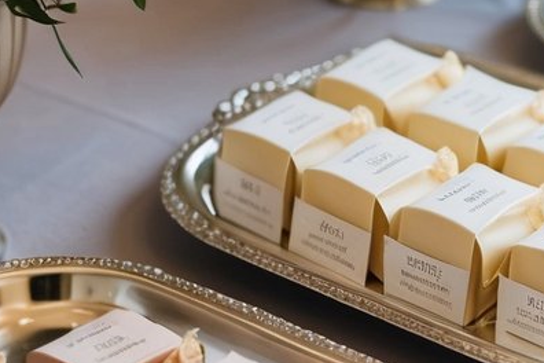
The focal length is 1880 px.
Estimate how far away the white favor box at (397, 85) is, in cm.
131.1
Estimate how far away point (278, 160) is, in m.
1.243
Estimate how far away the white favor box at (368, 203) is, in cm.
119.5
